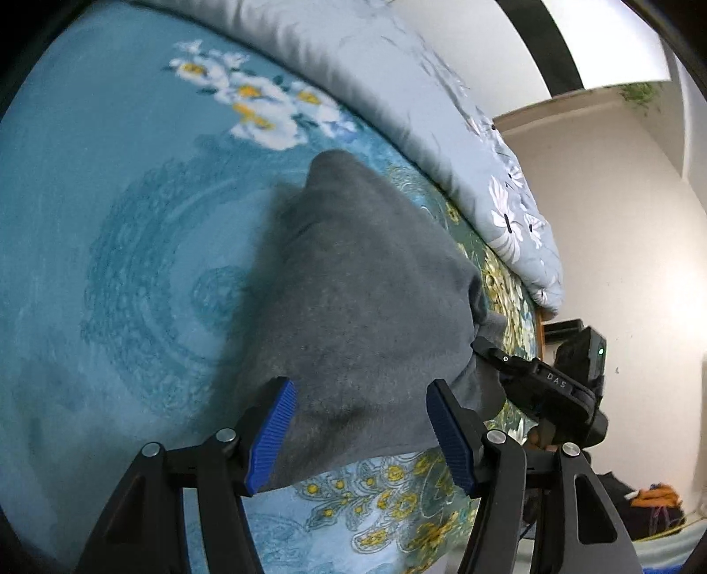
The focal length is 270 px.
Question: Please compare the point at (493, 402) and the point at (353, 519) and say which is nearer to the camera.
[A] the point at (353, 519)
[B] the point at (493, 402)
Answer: [A]

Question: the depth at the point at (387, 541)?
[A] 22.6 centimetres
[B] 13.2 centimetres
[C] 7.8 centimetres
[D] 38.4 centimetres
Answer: [A]

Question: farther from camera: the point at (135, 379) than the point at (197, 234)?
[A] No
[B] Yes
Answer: [A]

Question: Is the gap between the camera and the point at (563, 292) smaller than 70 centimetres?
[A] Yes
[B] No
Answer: [B]

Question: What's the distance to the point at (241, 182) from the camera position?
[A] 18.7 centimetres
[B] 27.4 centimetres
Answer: [A]

